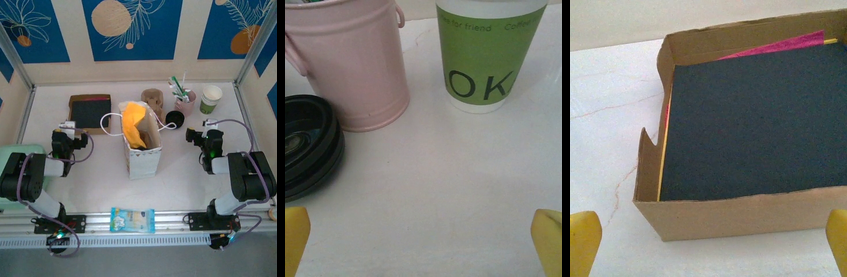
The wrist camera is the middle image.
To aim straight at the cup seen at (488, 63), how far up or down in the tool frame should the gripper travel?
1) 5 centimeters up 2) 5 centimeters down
1

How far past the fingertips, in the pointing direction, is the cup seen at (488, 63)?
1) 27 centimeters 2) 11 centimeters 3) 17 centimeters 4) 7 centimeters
2

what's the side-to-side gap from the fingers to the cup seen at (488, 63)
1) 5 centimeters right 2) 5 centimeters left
1

